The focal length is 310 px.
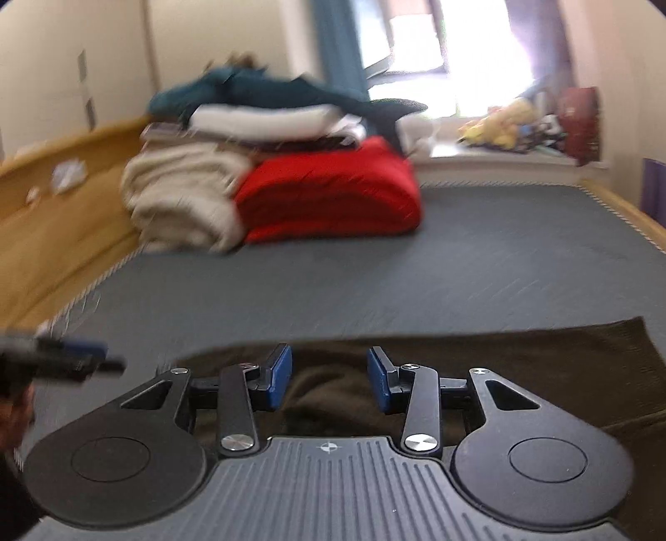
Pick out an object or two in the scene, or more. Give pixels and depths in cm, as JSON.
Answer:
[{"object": "pants", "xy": [520, 362], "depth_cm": 41.2}, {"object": "bed", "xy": [416, 271], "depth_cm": 72.3}]

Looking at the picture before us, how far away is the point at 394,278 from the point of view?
0.71 meters

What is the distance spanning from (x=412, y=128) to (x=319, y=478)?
4.848 feet

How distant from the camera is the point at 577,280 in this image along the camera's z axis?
1.801 feet

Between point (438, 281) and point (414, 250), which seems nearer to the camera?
point (438, 281)

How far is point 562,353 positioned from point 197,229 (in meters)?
1.13

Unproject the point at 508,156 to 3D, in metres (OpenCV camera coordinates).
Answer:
(0.801, -0.564, 1.187)

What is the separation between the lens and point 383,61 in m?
1.41

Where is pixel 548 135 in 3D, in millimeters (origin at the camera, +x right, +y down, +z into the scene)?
(1087, -729, 1173)

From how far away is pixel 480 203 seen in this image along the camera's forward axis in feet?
3.48

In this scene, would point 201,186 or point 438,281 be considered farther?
point 201,186

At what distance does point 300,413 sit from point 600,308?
0.60 meters

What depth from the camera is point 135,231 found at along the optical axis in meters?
1.17

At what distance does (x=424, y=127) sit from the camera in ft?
4.19

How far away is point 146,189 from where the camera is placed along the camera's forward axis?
3.490 ft

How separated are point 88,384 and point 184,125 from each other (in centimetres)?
99.8

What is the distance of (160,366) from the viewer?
0.55 metres

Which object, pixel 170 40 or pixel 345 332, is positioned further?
pixel 170 40
